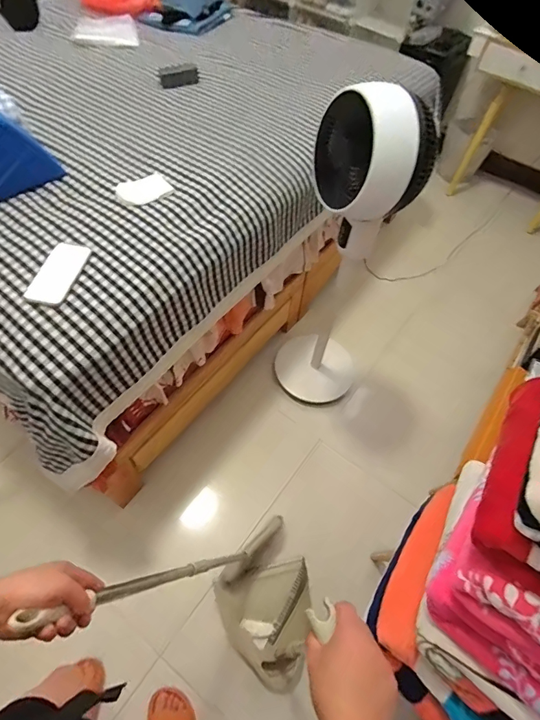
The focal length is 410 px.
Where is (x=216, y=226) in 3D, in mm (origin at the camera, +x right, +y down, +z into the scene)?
(-134, -333, 1029)

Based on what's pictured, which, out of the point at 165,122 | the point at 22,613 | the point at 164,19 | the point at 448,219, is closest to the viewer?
the point at 22,613

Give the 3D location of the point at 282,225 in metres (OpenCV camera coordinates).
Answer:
(0.037, -0.397, 1.210)

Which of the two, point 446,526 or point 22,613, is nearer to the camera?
point 22,613

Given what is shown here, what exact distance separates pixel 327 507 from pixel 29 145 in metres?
1.316

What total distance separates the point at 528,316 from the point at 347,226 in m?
1.269

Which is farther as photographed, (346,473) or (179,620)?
(346,473)

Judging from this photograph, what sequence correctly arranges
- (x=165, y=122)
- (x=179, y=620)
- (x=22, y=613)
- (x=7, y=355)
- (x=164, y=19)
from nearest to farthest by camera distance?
(x=22, y=613) < (x=7, y=355) < (x=179, y=620) < (x=165, y=122) < (x=164, y=19)

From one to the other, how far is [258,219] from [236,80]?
716 millimetres

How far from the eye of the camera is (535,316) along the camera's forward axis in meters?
1.788

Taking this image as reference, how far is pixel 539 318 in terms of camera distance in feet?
5.672

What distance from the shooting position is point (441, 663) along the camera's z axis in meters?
0.620

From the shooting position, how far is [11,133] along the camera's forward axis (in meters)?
0.954

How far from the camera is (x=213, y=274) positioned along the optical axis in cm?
104.1

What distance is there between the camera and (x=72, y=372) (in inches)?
31.95

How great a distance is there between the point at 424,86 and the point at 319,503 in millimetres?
1748

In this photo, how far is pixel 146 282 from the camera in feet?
2.967

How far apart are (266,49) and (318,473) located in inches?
73.38

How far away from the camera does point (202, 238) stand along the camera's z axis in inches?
39.51

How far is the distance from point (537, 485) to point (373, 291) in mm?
1455

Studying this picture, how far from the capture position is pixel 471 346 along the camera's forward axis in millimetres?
1960

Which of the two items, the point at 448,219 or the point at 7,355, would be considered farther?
the point at 448,219

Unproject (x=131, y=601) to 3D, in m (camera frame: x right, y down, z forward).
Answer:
(-0.383, 0.670, 1.140)
